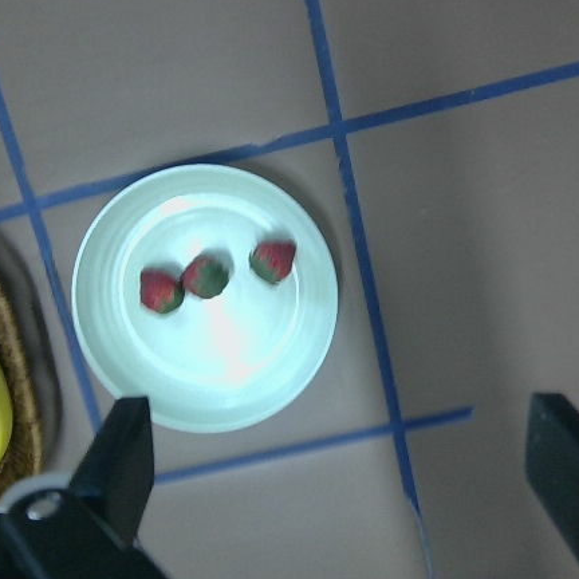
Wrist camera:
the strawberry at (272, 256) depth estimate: 44.9 centimeters
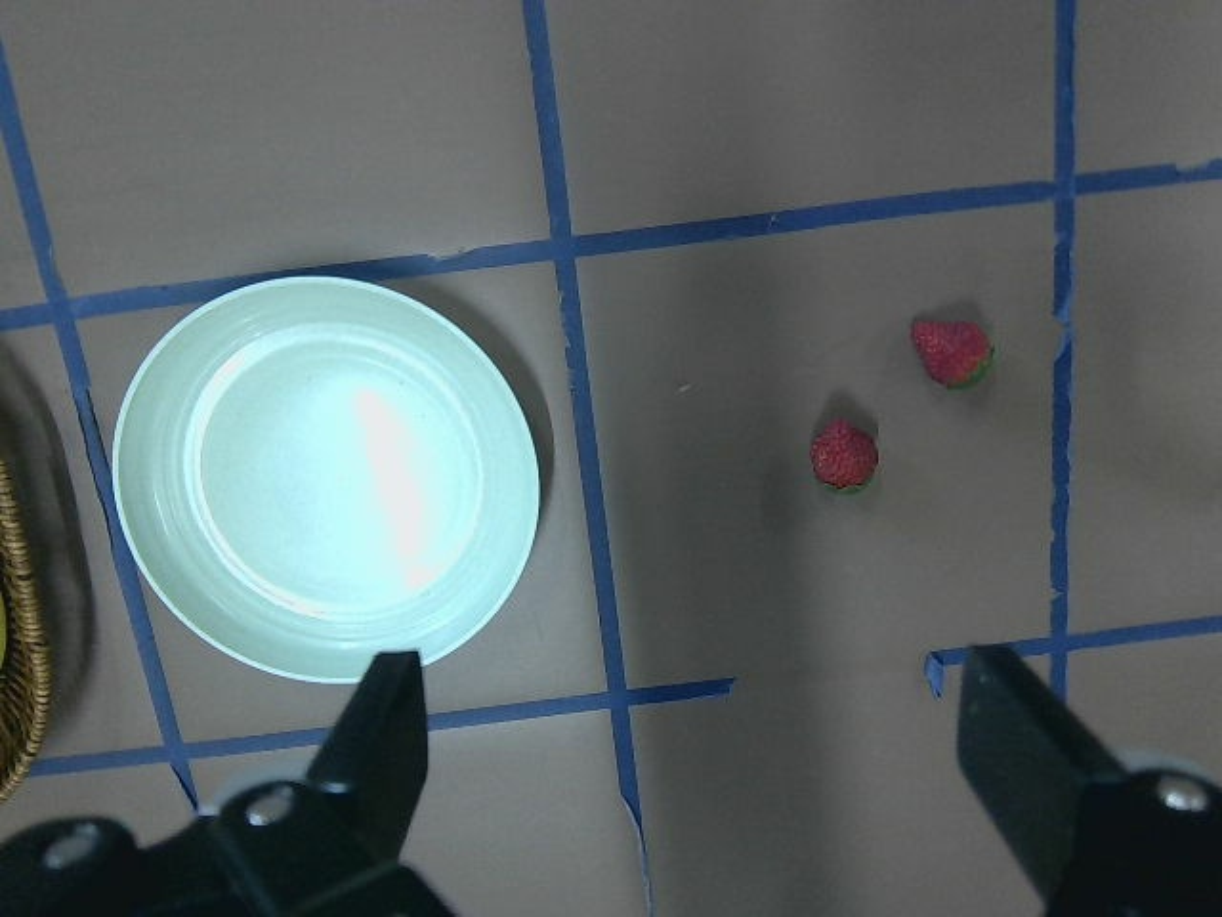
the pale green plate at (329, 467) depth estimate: 43.6 centimeters
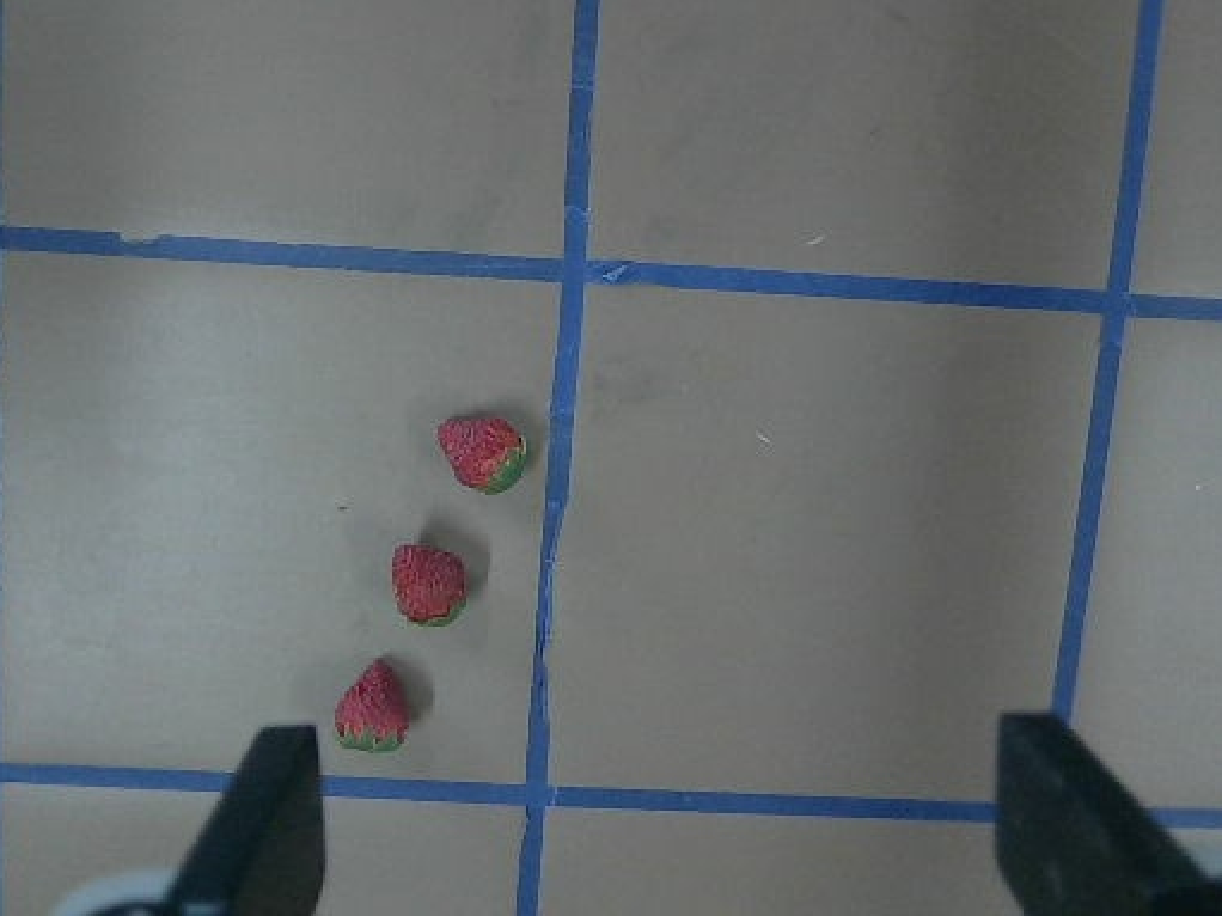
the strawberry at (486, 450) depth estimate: 45.3 centimeters
